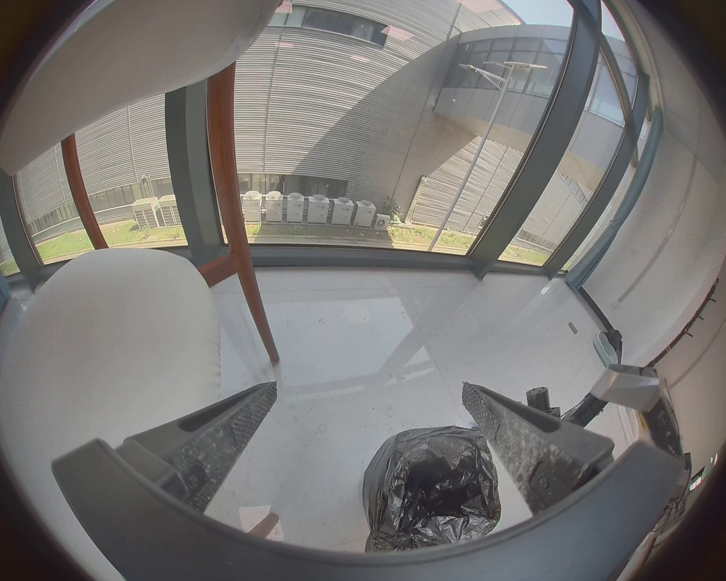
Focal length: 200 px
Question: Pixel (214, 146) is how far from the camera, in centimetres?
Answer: 13.8 centimetres

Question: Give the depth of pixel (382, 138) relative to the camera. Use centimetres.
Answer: 60.6 centimetres

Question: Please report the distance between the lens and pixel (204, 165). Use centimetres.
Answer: 45.0 centimetres

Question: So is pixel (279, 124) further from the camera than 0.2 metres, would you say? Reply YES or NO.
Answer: YES

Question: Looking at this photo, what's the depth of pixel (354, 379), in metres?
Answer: 0.583 metres

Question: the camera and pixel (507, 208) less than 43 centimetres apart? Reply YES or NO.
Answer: NO

